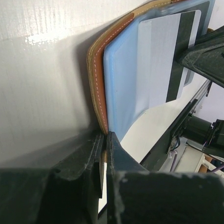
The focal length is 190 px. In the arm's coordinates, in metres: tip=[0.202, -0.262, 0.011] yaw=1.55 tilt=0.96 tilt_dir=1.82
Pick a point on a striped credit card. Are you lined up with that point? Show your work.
Striped credit card: at (162, 56)
Where the gripper would land if lowered vertically: (98, 129)
Error right in the picture ≈ 0.062 m
Error up in the picture ≈ 0.045 m
Picture right, in the arm's axes = (cos(yaw), sin(yaw)) = (cos(1.55), sin(1.55)) = (0.021, 1.000)
Picture up, in the arm's axes = (-sin(yaw), cos(yaw)) = (-1.000, 0.021)
Move = error right × picture right + error up × picture up = 0.062 × (0.021, 1.000) + 0.045 × (-1.000, 0.021) = (-0.044, 0.063) m
New position = tip + move = (0.202, -0.262) + (-0.044, 0.063) = (0.158, -0.199) m
Distance to move = √((-0.044)² + 0.063²) = 0.077 m
Lined up (within 0.02 m)? 0.077 ≥ 0.02, so no
